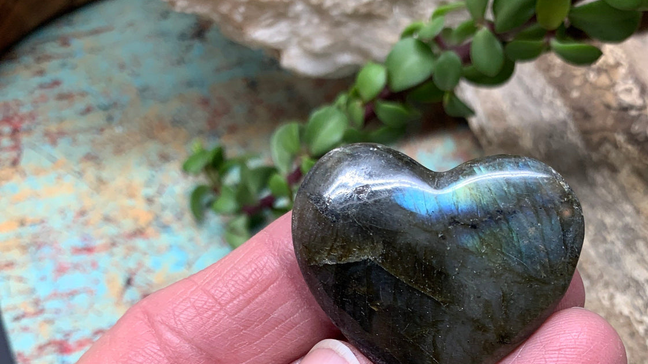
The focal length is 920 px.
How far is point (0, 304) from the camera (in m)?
0.183
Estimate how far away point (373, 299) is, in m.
0.133
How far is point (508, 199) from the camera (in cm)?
13.1
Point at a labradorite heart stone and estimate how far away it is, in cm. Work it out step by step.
Position in the image: (435, 257)
Edge pixels: (295, 244), (573, 270)
Span in the image = √((573 − 295)² + (270 − 244)²) = 279 px
Actual span ≈ 4.0 cm
Depth = focal length × actual span / span in the image = 920 × 4.0 / 279 = 13.2 cm
